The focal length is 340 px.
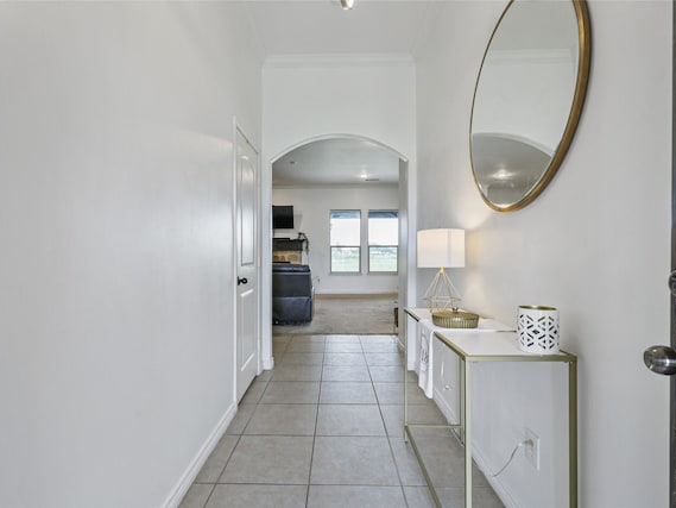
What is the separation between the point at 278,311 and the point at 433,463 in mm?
3767

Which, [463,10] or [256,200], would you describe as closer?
[463,10]

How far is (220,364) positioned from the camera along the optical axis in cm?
214

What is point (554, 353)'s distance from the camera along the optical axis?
1.13 m

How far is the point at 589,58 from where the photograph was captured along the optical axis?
3.49 ft

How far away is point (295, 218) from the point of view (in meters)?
9.05

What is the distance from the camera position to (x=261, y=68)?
3384 millimetres

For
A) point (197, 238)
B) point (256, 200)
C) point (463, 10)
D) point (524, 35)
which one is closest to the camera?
point (524, 35)

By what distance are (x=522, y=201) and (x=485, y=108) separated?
2.16ft

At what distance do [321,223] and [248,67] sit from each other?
6.23m

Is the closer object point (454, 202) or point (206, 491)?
point (206, 491)

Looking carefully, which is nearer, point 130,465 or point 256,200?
point 130,465

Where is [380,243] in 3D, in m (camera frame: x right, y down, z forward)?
(1.13, -0.29, 9.20)

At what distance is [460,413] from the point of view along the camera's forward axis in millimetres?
2089

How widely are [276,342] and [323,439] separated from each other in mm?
2325

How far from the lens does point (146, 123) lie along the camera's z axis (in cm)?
130

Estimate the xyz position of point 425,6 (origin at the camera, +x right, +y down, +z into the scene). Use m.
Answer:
(0.69, -1.96, 2.74)

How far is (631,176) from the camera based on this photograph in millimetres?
919

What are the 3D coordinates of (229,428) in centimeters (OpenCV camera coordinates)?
(-71, 114, 223)

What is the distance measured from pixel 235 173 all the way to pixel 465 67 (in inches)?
65.7

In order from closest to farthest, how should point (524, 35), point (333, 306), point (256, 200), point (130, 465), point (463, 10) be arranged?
point (130, 465) → point (524, 35) → point (463, 10) → point (256, 200) → point (333, 306)

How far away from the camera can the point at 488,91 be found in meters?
1.77

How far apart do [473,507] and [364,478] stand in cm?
51
